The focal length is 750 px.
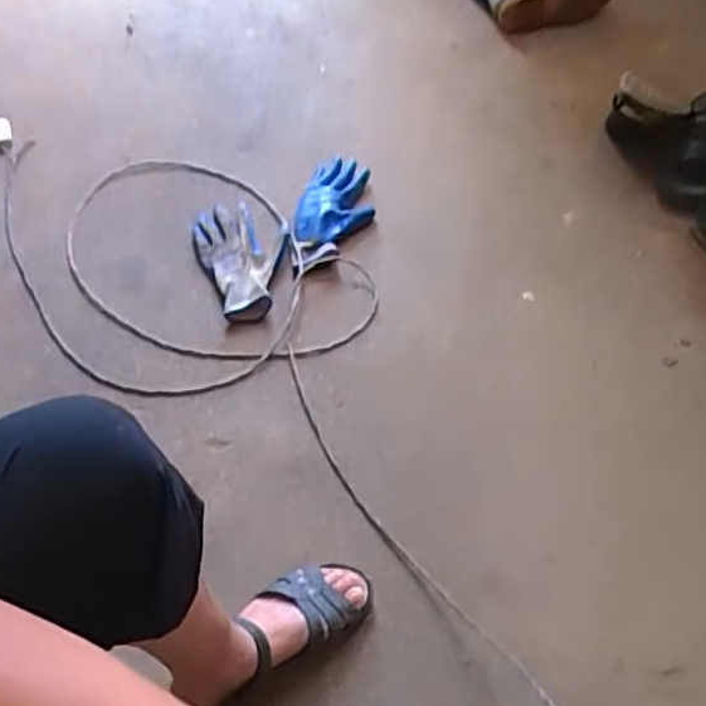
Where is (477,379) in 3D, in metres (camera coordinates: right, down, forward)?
(0.171, 0.038, 1.041)

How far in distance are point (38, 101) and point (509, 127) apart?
831 mm

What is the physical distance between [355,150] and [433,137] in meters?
0.167

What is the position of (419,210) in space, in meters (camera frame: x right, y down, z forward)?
(0.108, -0.227, 1.246)

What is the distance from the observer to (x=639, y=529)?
3.012 feet

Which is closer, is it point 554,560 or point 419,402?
point 554,560

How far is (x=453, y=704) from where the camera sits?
2.657ft

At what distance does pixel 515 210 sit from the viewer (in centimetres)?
124.8

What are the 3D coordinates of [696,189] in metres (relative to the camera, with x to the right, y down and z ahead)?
(0.551, -0.259, 1.239)

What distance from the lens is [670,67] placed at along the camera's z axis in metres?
1.579

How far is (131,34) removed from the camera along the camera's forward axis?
1.414 meters

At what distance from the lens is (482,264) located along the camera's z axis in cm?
118.4

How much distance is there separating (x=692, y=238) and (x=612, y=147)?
8.59 inches

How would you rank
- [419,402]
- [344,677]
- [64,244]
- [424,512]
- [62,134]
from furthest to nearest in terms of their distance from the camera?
[62,134] > [64,244] > [419,402] > [424,512] > [344,677]

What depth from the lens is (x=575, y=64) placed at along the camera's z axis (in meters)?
1.515

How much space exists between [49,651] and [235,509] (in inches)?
24.71

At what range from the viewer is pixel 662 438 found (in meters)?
1.013

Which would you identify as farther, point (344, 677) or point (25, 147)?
point (25, 147)

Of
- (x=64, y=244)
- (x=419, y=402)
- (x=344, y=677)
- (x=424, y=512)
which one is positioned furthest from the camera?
(x=64, y=244)

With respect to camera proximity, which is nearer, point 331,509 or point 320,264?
point 331,509

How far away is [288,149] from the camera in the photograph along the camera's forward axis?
134.8 centimetres

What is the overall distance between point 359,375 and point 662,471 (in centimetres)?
42.2

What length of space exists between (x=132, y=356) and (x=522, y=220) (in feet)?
2.121
